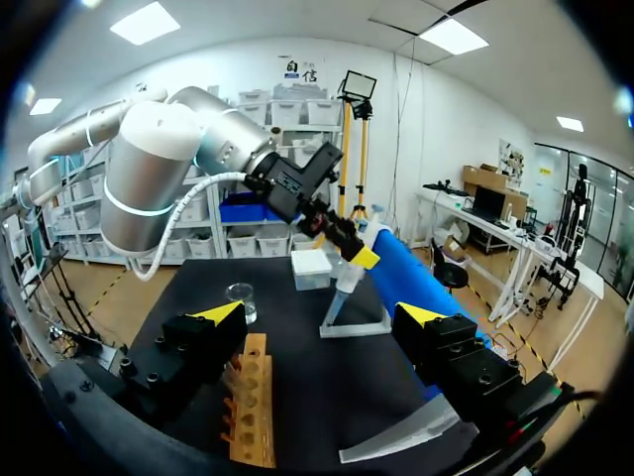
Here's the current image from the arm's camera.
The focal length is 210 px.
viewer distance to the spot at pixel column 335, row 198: 2.32 m
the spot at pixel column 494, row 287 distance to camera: 1.64 m
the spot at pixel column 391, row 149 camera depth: 2.33 m
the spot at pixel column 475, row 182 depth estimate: 2.34 m
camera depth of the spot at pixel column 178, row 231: 2.00 m
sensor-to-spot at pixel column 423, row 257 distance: 2.36 m
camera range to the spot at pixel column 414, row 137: 2.33 m
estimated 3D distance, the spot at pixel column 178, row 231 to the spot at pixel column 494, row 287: 3.60 m
